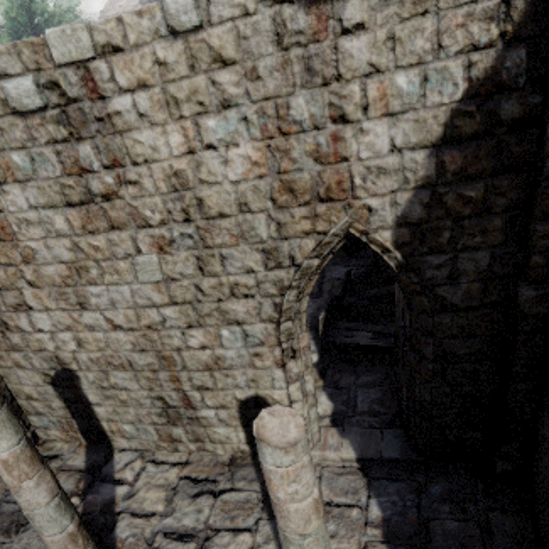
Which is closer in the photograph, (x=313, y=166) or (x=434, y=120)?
(x=434, y=120)

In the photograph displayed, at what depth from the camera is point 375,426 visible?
370 inches

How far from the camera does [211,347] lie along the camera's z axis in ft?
27.5

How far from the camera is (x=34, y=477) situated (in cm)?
618

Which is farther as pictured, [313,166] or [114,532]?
[114,532]

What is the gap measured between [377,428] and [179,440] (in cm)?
358

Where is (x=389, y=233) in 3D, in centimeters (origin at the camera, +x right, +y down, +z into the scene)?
(138, -43, 691)

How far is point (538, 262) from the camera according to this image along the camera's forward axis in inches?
249

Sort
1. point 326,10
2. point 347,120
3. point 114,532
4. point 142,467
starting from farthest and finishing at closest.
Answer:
point 142,467 → point 114,532 → point 347,120 → point 326,10

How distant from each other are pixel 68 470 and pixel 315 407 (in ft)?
16.3

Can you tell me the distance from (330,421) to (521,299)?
447 cm

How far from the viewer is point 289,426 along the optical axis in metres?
5.04

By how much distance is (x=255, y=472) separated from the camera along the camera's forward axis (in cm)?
895

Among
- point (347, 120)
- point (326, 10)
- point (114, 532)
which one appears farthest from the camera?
point (114, 532)

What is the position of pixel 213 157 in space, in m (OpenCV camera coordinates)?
(-0.77, -1.36, 6.95)

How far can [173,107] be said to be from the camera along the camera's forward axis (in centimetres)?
678

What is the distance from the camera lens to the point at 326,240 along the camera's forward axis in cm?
705

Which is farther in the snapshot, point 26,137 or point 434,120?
point 26,137

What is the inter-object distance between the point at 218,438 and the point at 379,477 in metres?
2.87

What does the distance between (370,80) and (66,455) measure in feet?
27.9

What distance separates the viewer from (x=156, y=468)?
9.44 meters

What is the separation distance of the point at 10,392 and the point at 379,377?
722 cm

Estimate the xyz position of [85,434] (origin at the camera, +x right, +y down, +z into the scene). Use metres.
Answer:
(-3.79, 3.22, 10.19)
